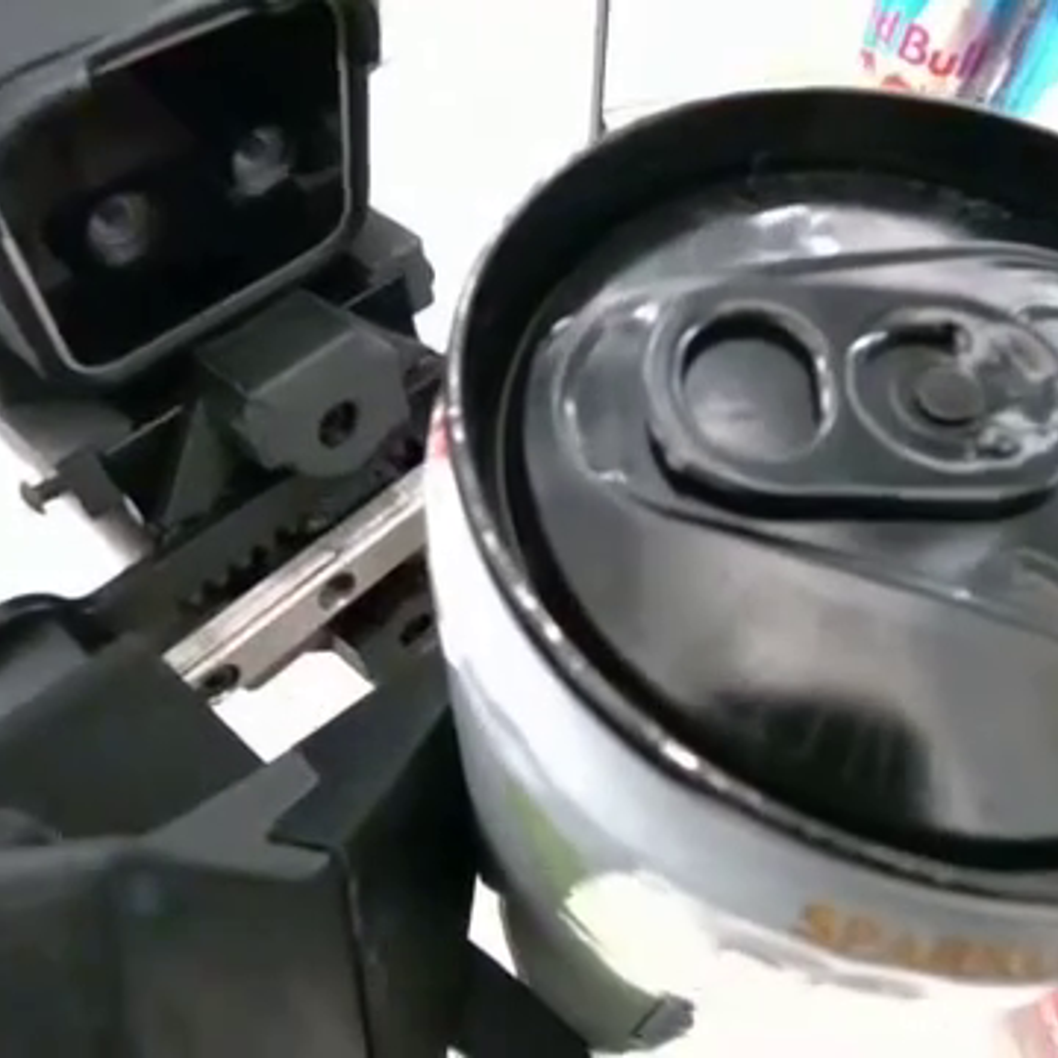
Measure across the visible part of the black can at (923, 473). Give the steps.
Physical size ≈ 6.8 cm
Endpoints: (851, 92), (1023, 996)
Size in the image = √((1023 − 851)² + (996 − 92)²) = 920 px
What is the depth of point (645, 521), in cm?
6.3
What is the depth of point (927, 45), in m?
0.298
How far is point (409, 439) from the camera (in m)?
0.149
